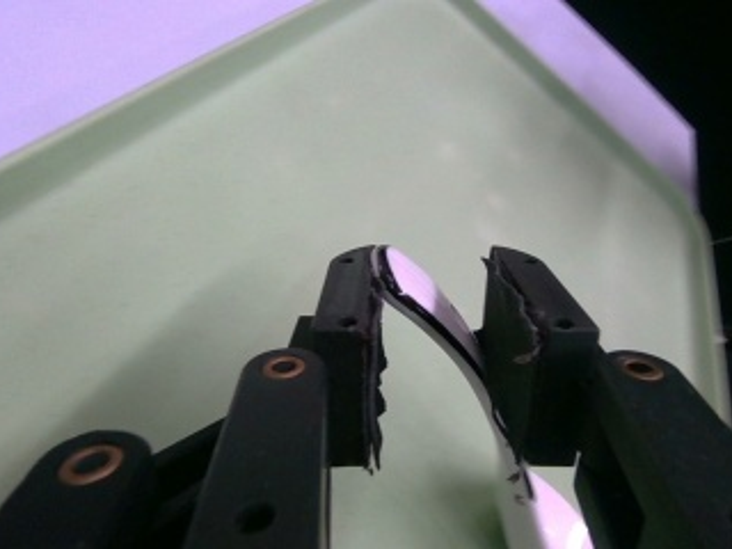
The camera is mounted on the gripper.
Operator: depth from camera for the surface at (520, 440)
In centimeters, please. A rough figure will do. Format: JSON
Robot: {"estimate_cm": 8}
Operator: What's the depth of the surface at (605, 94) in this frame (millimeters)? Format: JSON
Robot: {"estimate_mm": 399}
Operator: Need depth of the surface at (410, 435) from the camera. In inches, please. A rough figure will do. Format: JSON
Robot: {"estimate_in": 6}
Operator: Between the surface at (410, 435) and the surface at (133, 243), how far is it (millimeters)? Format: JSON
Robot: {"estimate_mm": 97}
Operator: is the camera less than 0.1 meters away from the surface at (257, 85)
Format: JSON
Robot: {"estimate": false}
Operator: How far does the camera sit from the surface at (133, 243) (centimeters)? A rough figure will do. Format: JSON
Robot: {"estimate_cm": 14}
